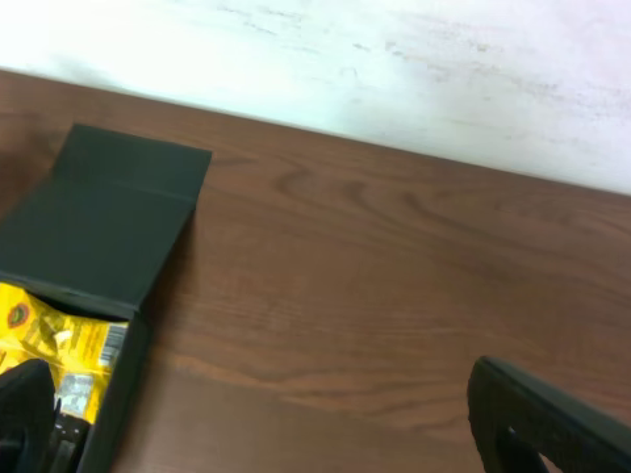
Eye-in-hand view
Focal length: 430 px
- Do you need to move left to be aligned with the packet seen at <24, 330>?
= Yes.
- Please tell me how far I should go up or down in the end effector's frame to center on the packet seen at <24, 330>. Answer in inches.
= 7.8 down
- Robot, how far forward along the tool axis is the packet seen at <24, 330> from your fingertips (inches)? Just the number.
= 11.0
